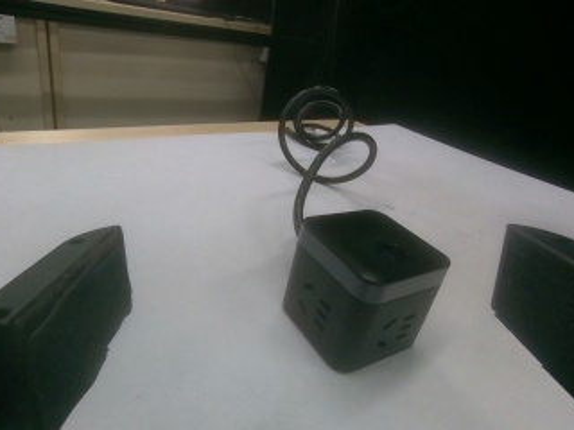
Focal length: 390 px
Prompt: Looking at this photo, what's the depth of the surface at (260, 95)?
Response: Roughly 187.0 centimeters.

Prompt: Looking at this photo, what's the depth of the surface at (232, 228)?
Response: Roughly 29.4 centimeters.

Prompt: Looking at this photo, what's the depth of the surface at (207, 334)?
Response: Roughly 19.8 centimeters.

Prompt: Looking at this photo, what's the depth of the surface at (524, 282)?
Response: Roughly 8.8 centimeters.

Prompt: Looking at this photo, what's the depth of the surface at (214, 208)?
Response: Roughly 31.5 centimeters.

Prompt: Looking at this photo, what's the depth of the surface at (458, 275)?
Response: Roughly 30.1 centimeters.

